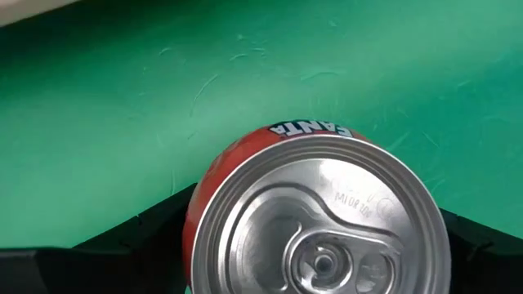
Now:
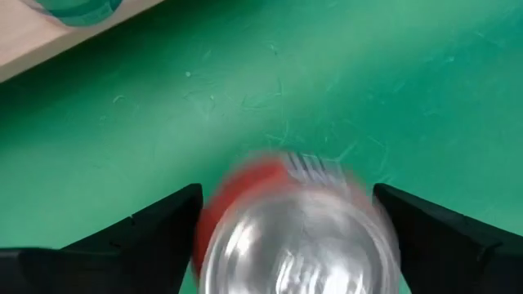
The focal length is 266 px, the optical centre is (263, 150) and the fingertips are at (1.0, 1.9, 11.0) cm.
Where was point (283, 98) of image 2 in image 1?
[335, 76]
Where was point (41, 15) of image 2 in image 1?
out of view
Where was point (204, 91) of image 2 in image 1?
[253, 57]
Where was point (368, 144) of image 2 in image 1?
[420, 139]
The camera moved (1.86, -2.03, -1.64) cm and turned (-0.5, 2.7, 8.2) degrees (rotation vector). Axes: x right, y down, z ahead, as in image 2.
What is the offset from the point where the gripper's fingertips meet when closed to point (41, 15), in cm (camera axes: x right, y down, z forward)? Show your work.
In image 1: out of view, so can't triangulate
Estimated depth ≈ 12.6 cm
Right of the camera ≈ -10.7 cm
Down from the camera ≈ -6.5 cm
Offset = (right, down, depth) − fingertips = (-10.7, -6.5, 12.6) − (1.0, 1.9, 11.0) = (-11.7, -8.4, 1.6) cm
Would closing now pinch that exact spot? no
